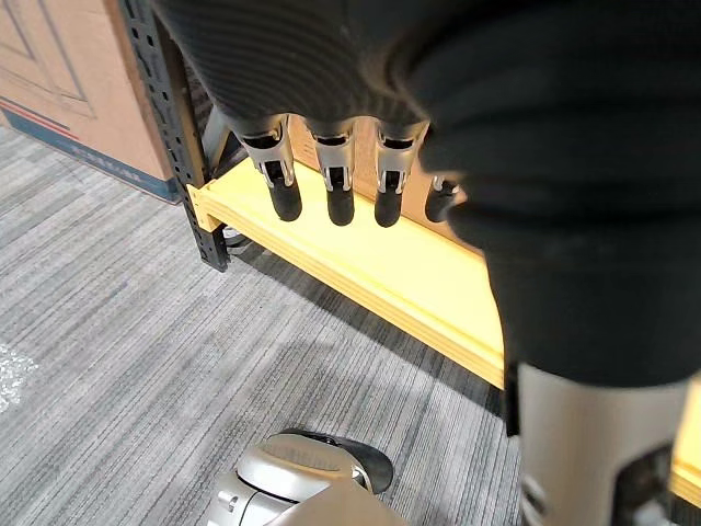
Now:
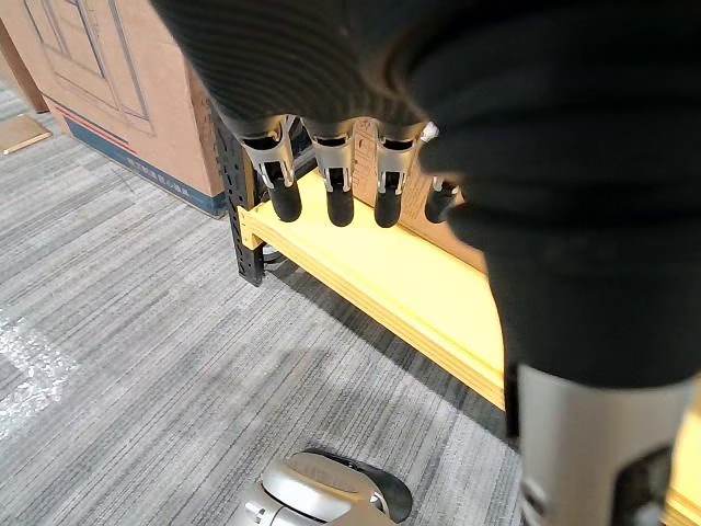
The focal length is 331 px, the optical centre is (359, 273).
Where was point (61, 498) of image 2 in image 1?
[31, 501]
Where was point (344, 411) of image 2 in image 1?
[321, 389]
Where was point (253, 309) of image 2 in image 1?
[220, 295]
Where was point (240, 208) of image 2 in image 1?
[190, 187]
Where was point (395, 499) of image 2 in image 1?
[376, 470]
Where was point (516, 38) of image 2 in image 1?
on the gripper
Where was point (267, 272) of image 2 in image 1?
[232, 256]
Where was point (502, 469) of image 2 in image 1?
[480, 432]
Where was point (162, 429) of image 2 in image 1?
[131, 422]
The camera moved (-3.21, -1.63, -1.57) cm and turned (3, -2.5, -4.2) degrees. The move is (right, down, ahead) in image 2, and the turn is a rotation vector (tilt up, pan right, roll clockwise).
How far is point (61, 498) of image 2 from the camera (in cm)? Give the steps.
Same point in image 1: (31, 501)
Lens distortion: too large to triangulate
Depth by eye ≈ 47.0 cm
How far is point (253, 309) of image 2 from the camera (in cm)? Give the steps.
Same point in image 1: (220, 295)
Lens distortion: small
Without the rotation = (220, 295) rotated by (-3, 2.5, 4.2) degrees = (234, 302)
Shift in x = 234 - 253 = -19 px
Pixels from centre = 234 - 359 = -125 px
Depth = (focal length × move right - pixels from centre × move ahead) / shift = (331 × (-3.21) - (-125) × (-1.57)) / (-19) = (-1062.51 - 196.25) / (-19) = -1258.76 / (-19) = 66.3 cm
